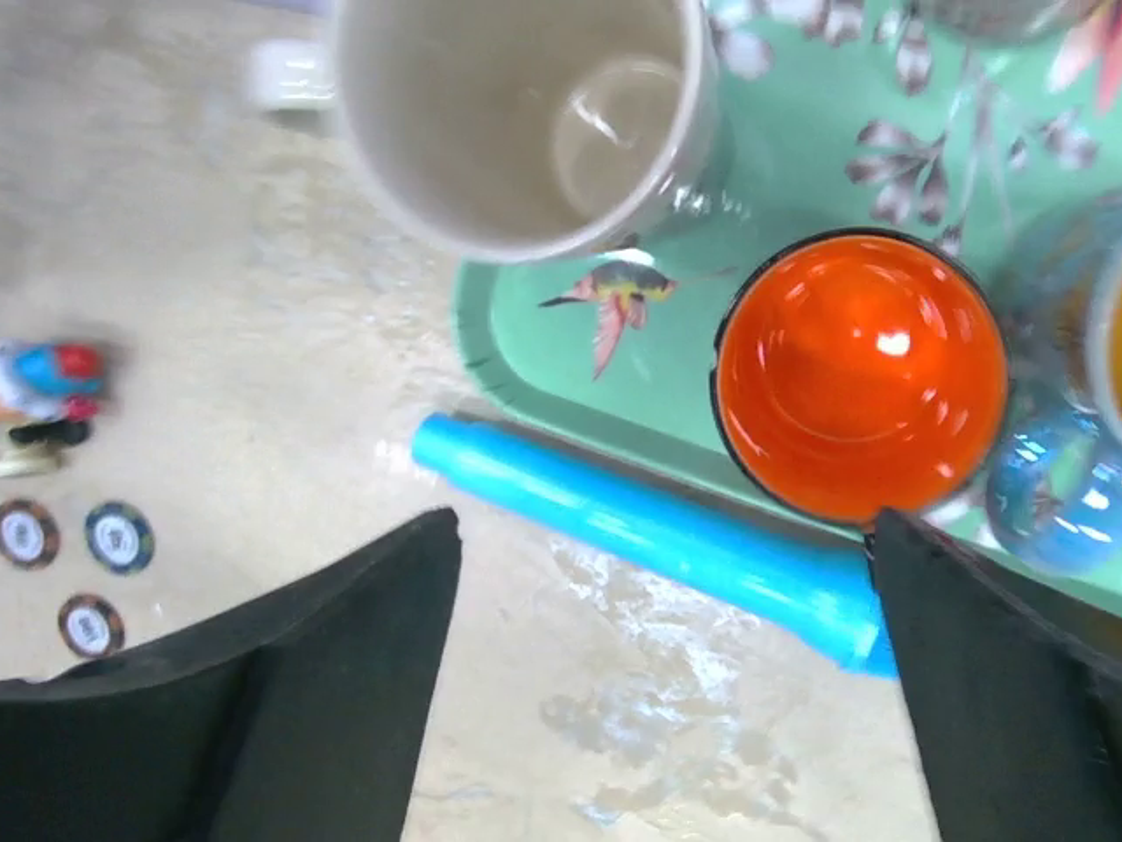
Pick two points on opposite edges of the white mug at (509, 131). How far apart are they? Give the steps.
Real size ~ 9.2 cm
Endpoints: (337, 131), (717, 131)
Size in pixels = 717 - 337 = 380 px
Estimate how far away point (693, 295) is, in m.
0.313
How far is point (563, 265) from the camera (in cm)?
32.1
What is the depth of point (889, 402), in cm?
29.3
